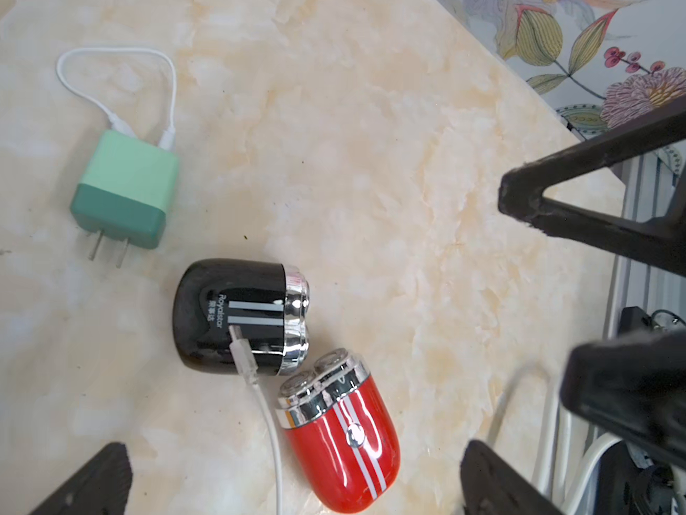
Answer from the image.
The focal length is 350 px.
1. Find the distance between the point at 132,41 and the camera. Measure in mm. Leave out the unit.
209
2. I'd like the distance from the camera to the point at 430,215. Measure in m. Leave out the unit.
0.291
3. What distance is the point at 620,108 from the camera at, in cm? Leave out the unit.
46.0
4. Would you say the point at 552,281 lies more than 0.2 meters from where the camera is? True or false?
True
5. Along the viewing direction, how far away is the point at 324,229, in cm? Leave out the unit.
24.2
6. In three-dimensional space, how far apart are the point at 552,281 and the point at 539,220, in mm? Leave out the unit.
224
